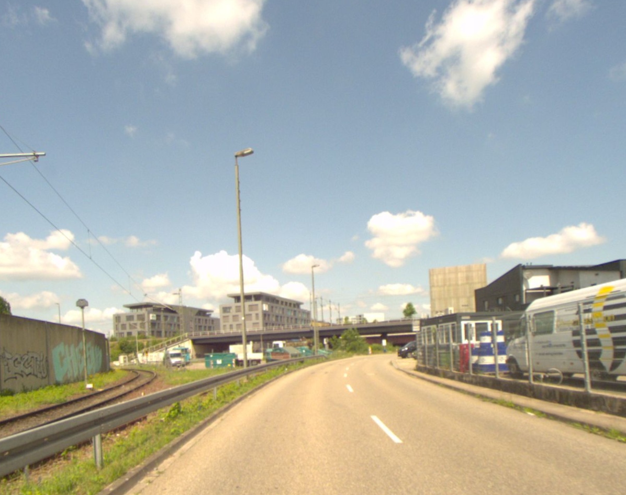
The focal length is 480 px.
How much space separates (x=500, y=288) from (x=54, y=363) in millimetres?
44315

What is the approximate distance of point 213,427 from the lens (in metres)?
9.72

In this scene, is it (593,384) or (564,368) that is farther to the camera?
(564,368)

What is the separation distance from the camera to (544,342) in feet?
45.1

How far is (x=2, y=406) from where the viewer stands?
16828 mm

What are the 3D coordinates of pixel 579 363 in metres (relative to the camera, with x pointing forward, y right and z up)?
(12.17, 6.65, -2.95)

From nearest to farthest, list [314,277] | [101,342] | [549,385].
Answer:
[549,385] → [101,342] → [314,277]

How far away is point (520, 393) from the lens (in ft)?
42.2

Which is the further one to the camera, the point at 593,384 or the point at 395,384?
the point at 395,384

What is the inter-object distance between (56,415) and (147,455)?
10.5 m

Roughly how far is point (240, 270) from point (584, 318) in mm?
13486

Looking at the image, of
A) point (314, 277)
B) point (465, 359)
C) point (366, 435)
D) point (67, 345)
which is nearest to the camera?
point (366, 435)

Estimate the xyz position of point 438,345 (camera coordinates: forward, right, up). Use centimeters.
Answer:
(2221, 576, -460)

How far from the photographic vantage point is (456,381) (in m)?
18.6

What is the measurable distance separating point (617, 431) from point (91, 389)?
954 inches

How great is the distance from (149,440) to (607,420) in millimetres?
8656

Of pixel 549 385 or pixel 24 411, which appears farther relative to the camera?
pixel 24 411

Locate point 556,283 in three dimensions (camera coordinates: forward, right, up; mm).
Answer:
(49694, 23963, -3958)

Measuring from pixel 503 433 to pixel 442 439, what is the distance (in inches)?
48.6

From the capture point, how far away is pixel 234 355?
148 ft

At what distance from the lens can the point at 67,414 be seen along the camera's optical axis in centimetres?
1492

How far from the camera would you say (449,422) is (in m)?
9.82

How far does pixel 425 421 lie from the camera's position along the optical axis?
10.1m
